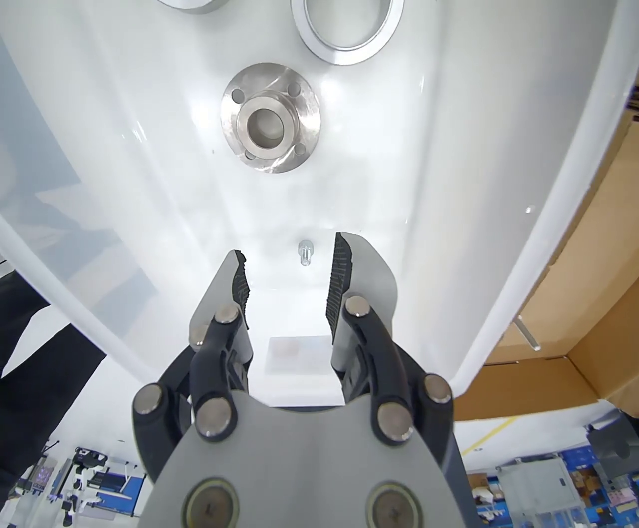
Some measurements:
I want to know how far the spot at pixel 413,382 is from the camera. approximately 7.1 cm
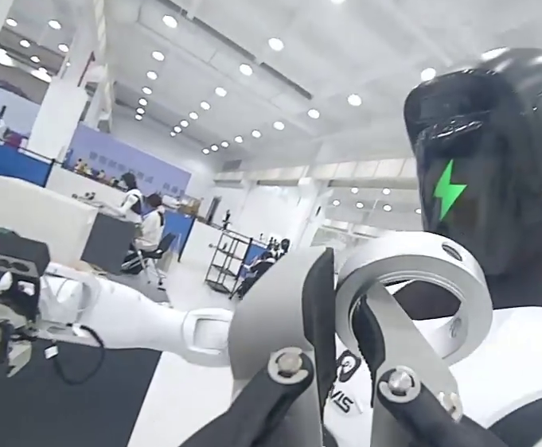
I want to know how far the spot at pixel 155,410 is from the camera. approximately 246.1 cm
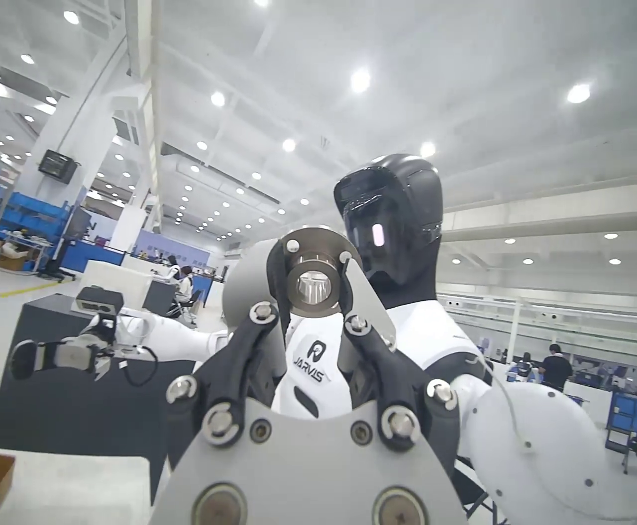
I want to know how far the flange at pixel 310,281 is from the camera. approximately 13.8 cm
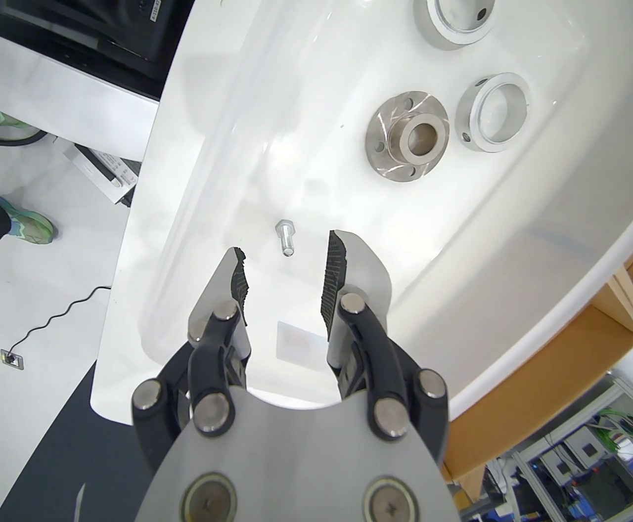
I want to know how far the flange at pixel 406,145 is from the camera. approximately 14.1 cm
